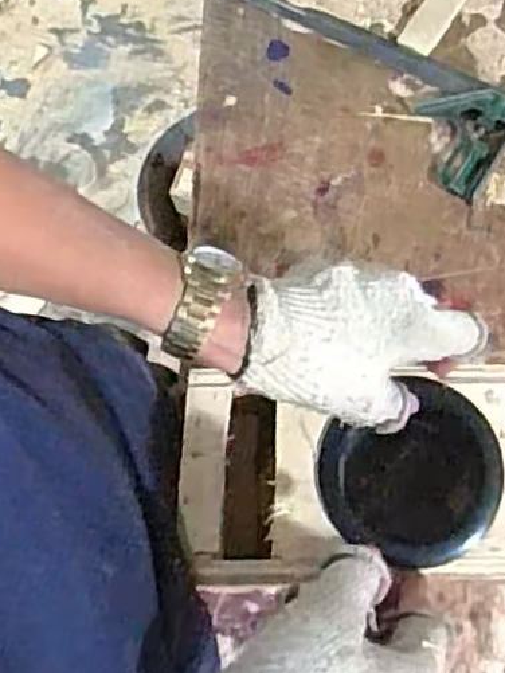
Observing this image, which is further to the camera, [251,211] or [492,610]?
[251,211]

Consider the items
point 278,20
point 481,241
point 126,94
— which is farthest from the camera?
point 126,94

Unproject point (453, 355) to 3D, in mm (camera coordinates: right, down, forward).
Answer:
(110, 9, 452)

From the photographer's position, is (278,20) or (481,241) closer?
(481,241)

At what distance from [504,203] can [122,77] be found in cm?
111.1

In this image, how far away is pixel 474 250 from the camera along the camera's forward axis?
60.7 centimetres

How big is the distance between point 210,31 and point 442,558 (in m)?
0.472

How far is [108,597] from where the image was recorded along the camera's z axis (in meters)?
0.364

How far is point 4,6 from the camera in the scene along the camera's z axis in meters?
1.625

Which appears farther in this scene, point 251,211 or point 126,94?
point 126,94

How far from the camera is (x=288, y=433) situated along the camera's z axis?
19.95 inches

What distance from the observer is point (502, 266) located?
1.974 feet

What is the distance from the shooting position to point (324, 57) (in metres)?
0.678

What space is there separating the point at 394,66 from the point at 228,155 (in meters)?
0.158

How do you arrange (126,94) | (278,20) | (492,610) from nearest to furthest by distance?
(492,610), (278,20), (126,94)

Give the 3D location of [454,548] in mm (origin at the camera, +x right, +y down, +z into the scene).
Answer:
(112, 114, 470)

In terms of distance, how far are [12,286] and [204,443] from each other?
0.519ft

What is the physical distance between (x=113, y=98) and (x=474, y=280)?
1104 mm

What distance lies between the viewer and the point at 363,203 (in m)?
0.632

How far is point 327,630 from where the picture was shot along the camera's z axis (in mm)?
368

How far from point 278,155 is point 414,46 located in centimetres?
15.1

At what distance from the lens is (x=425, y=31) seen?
2.178 feet

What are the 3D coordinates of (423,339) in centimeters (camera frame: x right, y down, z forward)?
(9.0, 0.1, 43.3)
